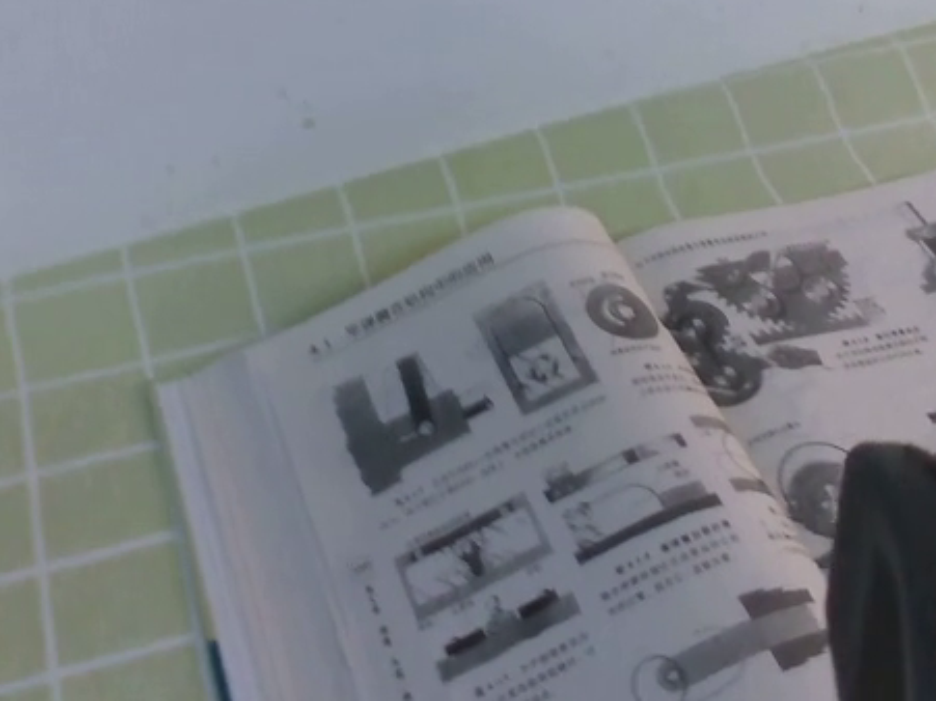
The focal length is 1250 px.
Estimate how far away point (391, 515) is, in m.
0.472
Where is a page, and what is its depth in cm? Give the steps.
Pixel: (546, 523)
Endpoints: (324, 579), (731, 437)
Apparent size = sqrt((731 - 324)**2 + (579 - 437)**2) = 431 px
Real size ~ 16.0 cm
Distance = focal length * real size / apparent size = 1250 * 16.0 / 431 = 46.4 cm
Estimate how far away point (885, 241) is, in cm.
60.1
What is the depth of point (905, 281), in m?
0.579
